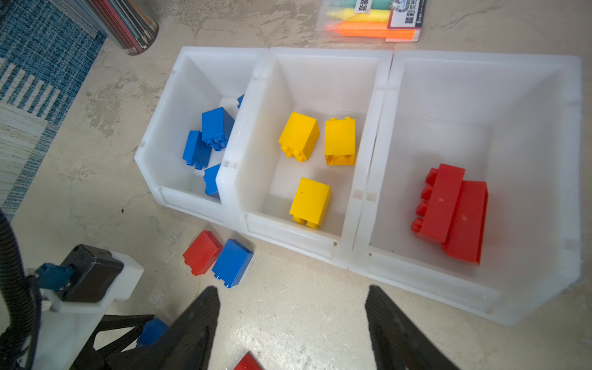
Work out how far the dark blue lego at x=196, y=154 is from the camera's viewpoint. Use a full sentence.
Looking through the camera, the dark blue lego at x=196, y=154 is about 27.5 cm away.
What side-to-side motion aligns the claw with the dark blue lego at x=196, y=154? Use a full sentence.
The sideways correction needed to align the end effector with the dark blue lego at x=196, y=154 is 12.4 cm to the left.
Quick one: fingertip distance to the red lego at x=204, y=251? Use a full sentence.
Right now, the red lego at x=204, y=251 is 19.2 cm from the gripper tips.
